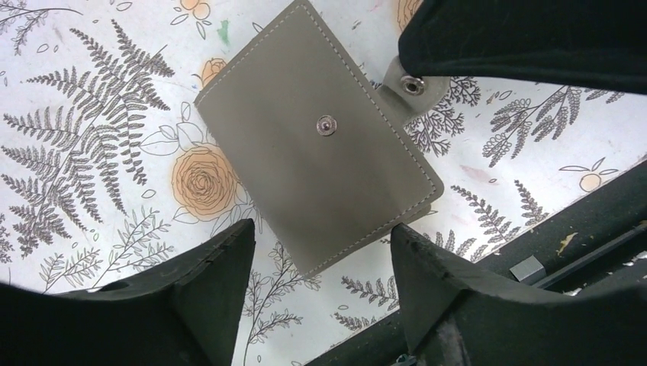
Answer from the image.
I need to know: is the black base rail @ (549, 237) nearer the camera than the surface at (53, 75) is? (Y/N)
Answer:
Y.
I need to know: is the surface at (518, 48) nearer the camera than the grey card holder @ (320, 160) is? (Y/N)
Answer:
Y.
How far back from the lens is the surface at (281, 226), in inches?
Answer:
6.0
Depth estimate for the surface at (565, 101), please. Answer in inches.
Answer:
5.7
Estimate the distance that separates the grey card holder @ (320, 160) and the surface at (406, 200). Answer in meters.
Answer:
0.040
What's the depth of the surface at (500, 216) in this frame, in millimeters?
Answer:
153
